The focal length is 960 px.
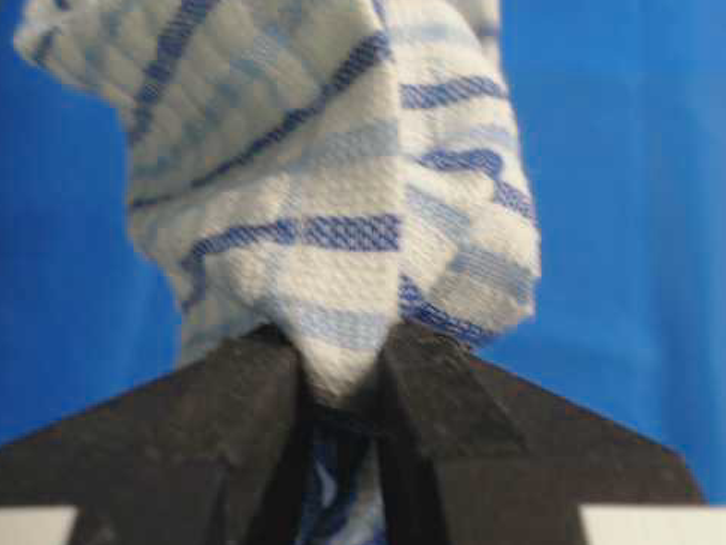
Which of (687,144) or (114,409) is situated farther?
(687,144)

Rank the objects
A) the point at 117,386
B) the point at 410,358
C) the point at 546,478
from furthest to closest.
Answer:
the point at 117,386 > the point at 410,358 > the point at 546,478

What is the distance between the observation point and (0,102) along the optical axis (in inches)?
23.72

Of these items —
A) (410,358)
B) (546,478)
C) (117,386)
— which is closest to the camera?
(546,478)

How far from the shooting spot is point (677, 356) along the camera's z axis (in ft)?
1.655

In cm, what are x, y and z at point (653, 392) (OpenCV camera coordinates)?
(14.9, 6.2, 49.4)

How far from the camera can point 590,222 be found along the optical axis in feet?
1.799

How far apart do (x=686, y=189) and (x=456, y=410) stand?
49.3cm

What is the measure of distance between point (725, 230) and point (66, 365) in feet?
1.217

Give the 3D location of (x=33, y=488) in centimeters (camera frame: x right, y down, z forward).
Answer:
(-2.9, 1.9, 8.2)

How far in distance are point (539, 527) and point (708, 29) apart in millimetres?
605

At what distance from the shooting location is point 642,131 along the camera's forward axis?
581 mm

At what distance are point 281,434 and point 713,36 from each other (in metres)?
0.576

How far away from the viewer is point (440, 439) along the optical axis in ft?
0.311

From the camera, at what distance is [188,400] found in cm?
10.3

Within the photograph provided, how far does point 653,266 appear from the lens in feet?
1.748

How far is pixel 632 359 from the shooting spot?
504 mm

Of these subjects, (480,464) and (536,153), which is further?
(536,153)

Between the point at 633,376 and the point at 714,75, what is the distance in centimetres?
21.7

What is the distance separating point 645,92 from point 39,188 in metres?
0.374

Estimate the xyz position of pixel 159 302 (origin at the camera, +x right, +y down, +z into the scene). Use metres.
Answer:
(-0.112, 0.016, 0.522)

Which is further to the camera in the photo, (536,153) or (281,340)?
(536,153)

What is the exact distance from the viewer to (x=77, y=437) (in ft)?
0.308
